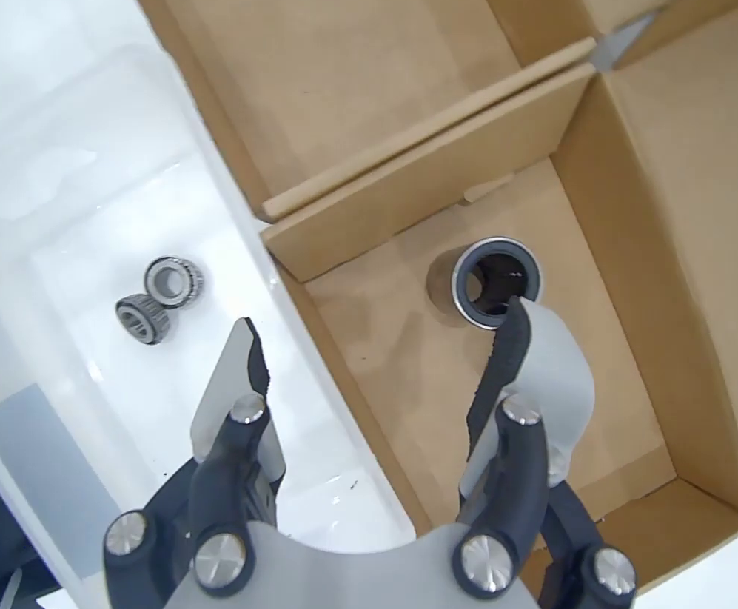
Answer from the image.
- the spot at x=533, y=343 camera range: 9 centimeters.
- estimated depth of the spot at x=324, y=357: 19 centimeters.
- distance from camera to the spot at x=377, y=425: 27 centimeters.
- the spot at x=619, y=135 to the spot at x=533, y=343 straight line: 17 centimeters.
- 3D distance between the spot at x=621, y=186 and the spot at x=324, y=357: 20 centimeters.
